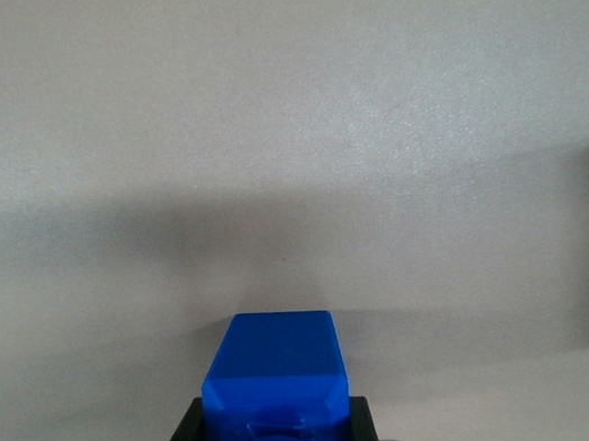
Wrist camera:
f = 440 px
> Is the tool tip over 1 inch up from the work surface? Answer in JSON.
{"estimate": true}
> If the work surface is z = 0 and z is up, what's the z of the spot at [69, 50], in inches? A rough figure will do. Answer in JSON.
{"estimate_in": 0}
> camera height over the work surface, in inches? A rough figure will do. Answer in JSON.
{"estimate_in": 8}
